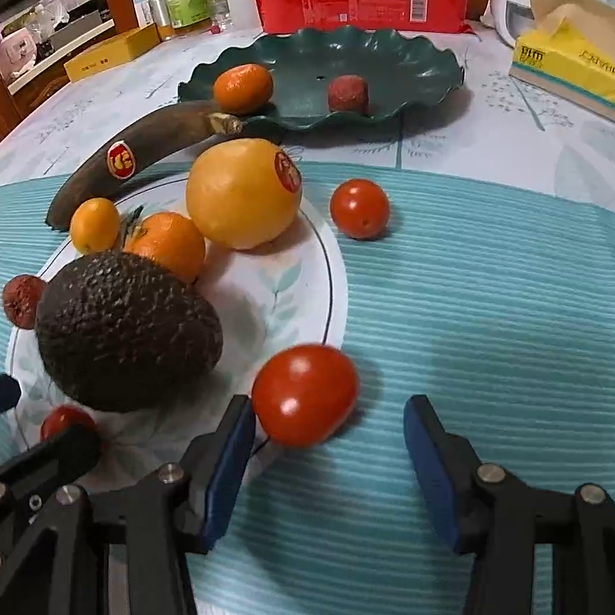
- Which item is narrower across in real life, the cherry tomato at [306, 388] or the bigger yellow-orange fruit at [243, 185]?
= cherry tomato
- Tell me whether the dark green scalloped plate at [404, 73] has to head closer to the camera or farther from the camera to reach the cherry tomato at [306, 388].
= closer
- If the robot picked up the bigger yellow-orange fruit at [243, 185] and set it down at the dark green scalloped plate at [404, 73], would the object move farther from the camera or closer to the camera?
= farther
